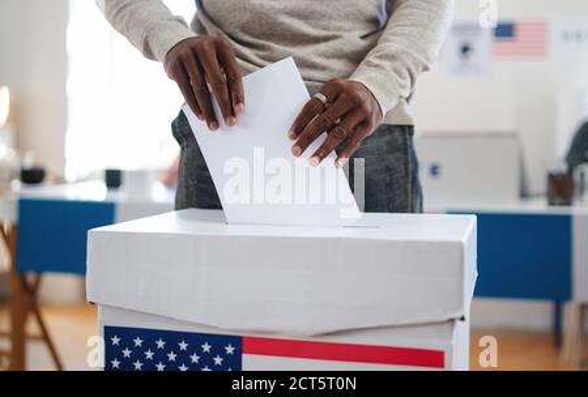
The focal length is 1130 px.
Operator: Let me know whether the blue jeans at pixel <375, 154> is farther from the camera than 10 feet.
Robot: no
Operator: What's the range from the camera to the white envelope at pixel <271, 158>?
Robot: 4.3 feet
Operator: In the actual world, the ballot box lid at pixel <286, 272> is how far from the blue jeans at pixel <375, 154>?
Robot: 1.4 feet
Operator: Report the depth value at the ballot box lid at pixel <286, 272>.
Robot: 3.9 feet
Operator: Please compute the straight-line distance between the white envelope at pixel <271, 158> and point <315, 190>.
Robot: 0.2 feet
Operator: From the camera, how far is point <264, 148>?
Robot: 4.3 feet
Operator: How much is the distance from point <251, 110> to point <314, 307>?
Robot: 0.9 feet
